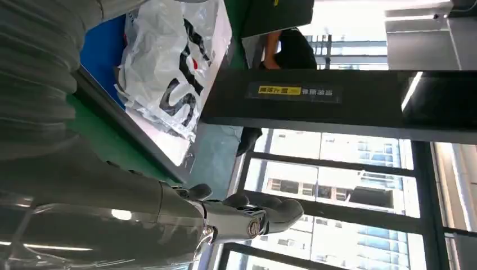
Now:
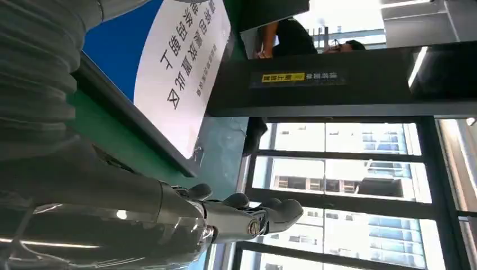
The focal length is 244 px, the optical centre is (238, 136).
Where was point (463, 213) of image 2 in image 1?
[449, 230]
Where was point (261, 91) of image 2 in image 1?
[257, 102]
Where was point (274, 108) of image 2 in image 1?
[268, 120]
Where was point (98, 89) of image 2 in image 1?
[90, 96]
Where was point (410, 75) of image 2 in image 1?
[404, 99]
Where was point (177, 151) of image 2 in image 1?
[167, 157]
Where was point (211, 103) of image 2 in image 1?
[206, 109]
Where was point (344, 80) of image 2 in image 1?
[339, 98]
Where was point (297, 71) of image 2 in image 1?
[294, 85]
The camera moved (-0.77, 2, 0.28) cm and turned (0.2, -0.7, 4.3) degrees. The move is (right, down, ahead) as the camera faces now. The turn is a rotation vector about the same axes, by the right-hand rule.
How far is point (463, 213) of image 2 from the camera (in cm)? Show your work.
Same point in image 1: (449, 230)
Lens distortion: small
Without the rotation = (449, 230) rotated by (-0.2, 0.7, -4.3) degrees = (461, 216)
Disparity in y = 216 - 213 = 3 px, too small to triangulate
Depth by eye ~ 188.2 cm
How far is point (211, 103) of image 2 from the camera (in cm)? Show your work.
Same point in image 1: (206, 109)
Lens distortion: small
Without the rotation = (206, 109) rotated by (-0.2, 0.7, -4.3) degrees = (207, 112)
Disparity in y = 112 - 103 = 9 px, too small to triangulate
Depth by eye ~ 49.6 cm
